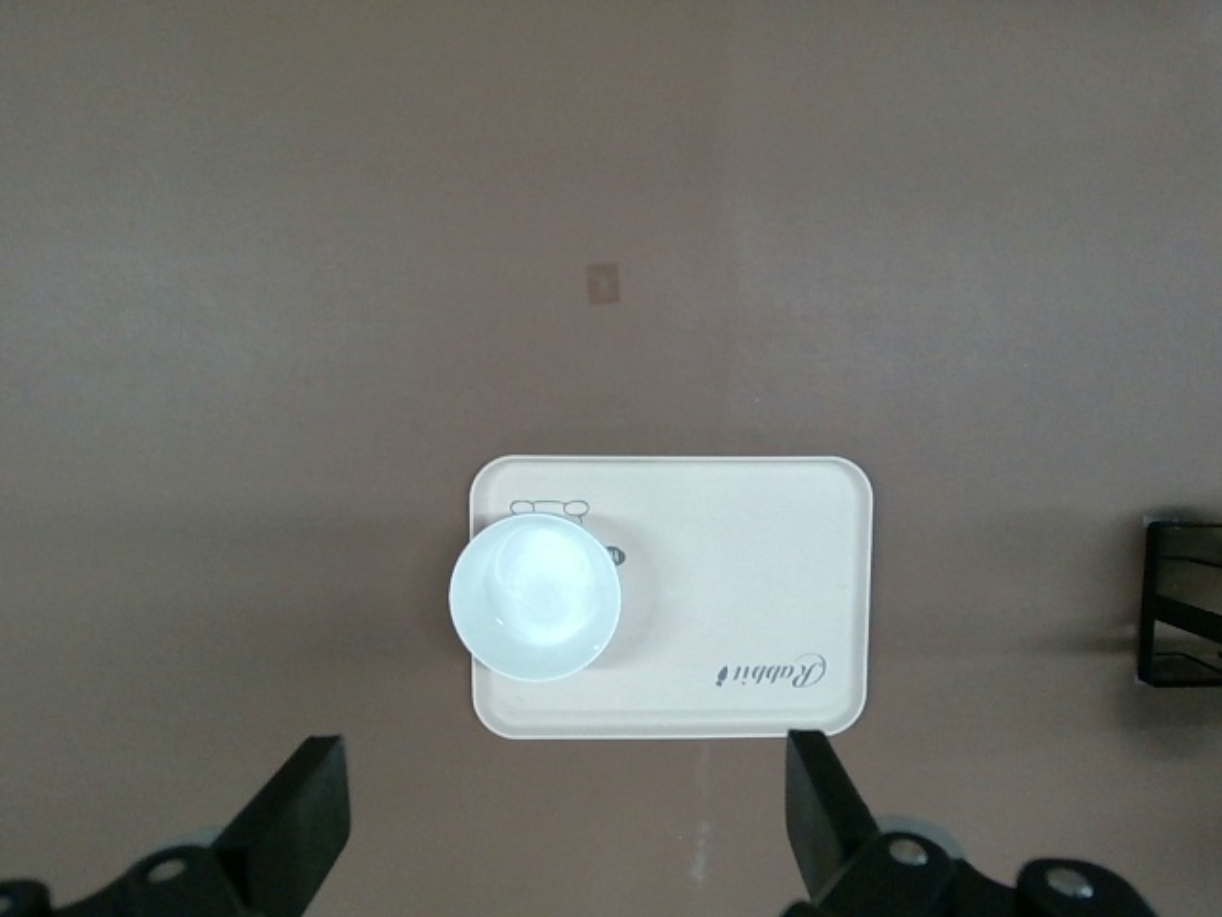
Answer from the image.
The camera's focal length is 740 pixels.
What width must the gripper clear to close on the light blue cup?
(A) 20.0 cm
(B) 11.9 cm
(B)
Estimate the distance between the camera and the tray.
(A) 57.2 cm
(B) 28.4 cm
(A)
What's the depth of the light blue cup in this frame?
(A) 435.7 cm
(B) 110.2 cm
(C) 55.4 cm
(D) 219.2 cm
(C)
